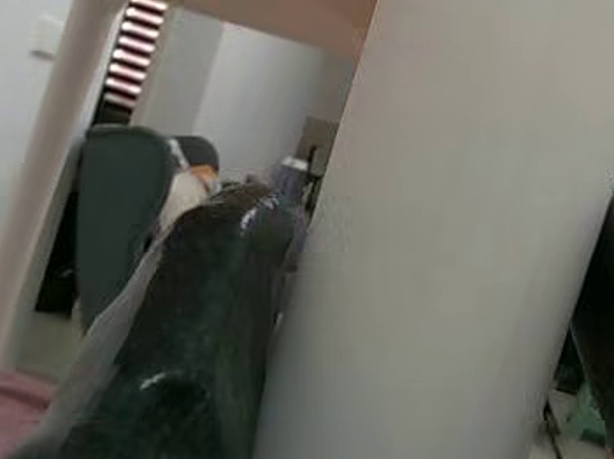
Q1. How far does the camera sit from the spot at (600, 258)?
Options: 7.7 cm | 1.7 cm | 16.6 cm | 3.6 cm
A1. 7.7 cm

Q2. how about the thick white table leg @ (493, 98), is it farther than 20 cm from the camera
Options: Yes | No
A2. No

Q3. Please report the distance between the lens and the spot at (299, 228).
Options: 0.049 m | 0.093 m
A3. 0.093 m

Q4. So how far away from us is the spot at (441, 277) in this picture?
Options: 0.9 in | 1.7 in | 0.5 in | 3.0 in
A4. 3.0 in

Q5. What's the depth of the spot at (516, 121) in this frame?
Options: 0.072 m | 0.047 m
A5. 0.072 m

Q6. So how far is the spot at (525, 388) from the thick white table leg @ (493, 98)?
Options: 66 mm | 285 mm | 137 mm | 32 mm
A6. 32 mm

